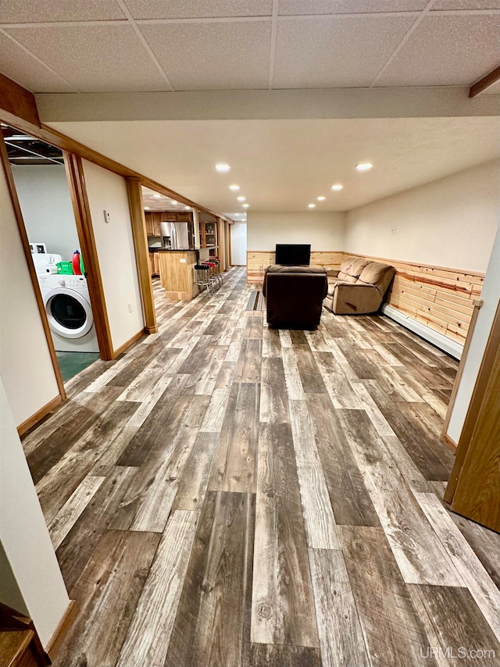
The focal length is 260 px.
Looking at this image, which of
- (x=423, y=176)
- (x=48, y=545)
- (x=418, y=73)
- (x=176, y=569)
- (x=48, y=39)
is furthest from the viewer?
(x=423, y=176)

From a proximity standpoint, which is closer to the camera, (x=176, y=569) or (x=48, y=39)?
(x=176, y=569)

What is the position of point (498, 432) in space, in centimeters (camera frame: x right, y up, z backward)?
(109, -43, -114)

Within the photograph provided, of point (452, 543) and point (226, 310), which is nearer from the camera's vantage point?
point (452, 543)

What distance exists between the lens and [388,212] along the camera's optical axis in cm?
489

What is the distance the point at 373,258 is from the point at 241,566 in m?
5.84

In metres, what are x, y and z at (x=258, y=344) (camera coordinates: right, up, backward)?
(0.11, -0.14, -3.51)

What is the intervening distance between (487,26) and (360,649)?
2627 millimetres

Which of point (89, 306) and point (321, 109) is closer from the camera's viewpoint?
point (321, 109)

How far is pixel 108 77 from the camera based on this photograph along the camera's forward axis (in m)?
1.64

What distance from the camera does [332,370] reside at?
9.13ft

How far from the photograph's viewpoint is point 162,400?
89.2 inches

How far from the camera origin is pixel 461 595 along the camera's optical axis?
1007 mm

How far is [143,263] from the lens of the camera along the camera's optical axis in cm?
369

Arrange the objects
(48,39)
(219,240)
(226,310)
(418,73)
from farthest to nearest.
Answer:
(219,240) > (226,310) > (418,73) > (48,39)

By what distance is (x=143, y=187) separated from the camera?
4145 mm

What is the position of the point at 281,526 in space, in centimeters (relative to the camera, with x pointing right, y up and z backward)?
(15, -92, -125)

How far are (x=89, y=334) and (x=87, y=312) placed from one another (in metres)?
0.30

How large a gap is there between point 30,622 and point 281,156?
3368mm

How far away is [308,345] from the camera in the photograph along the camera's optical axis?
3.47 metres

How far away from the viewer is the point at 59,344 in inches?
128

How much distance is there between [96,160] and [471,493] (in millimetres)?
3881

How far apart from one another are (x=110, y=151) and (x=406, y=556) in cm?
359
